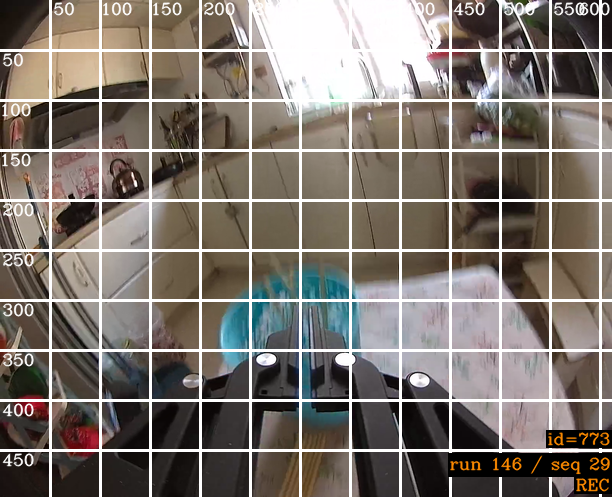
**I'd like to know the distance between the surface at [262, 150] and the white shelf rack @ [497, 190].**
42.1 inches

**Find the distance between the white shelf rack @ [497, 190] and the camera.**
26.7 inches

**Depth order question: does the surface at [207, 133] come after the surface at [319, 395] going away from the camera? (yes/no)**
yes

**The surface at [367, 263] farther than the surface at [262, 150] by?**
6.8 inches

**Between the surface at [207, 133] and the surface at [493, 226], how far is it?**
73.9 inches

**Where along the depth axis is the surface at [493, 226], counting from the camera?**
25.2 inches

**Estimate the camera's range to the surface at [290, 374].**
3.1 inches

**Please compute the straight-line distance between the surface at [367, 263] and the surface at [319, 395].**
47.3 inches

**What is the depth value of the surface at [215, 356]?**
38.0 inches

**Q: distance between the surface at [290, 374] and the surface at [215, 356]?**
42.0 inches

